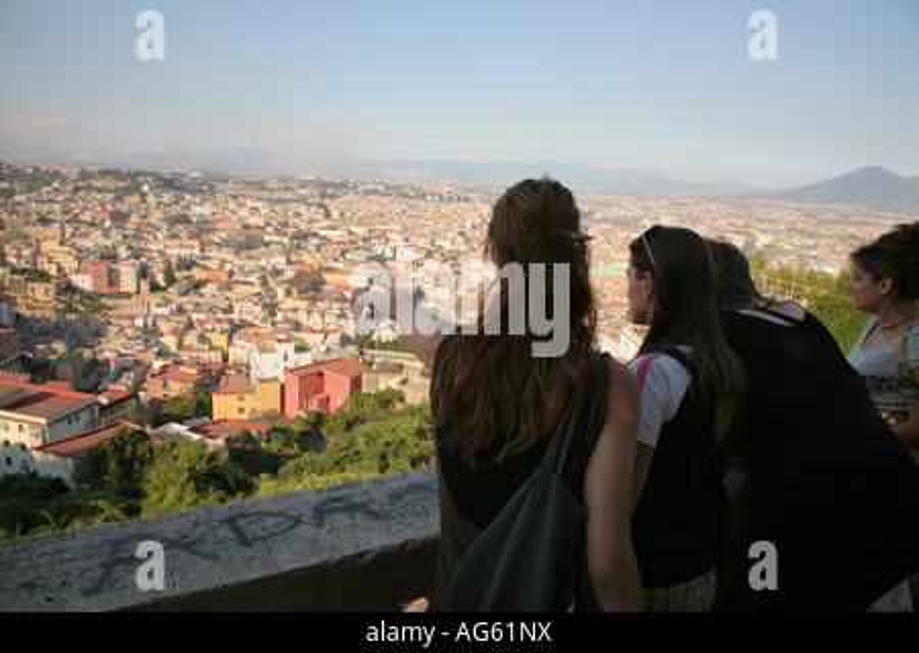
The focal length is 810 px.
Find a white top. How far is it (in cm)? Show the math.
Pixel: (660, 394)
Endpoints: (648, 445), (679, 347)
Apparent span = sqrt((679 - 648)**2 + (445 - 347)**2) = 103 px
Physical span ~ 19.3 cm
Distance = focal length * physical span / apparent span = 810 * 19.3 / 103 = 151.8 cm
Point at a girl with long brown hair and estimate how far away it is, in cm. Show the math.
Pixel: (531, 394)
Endpoints: (515, 186), (601, 607)
Apparent span = sqrt((601 - 515)**2 + (607 - 186)**2) = 430 px
Physical span ~ 74.0 cm
Distance = focal length * physical span / apparent span = 810 * 74.0 / 430 = 139.4 cm
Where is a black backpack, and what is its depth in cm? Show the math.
Pixel: (538, 531)
Endpoints: (501, 611), (605, 384)
Apparent span = sqrt((605 - 501)**2 + (611 - 384)**2) = 250 px
Physical span ~ 40.2 cm
Distance = focal length * physical span / apparent span = 810 * 40.2 / 250 = 130.2 cm
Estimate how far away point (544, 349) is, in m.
1.389
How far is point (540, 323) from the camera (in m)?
1.407
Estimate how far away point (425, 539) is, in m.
2.002
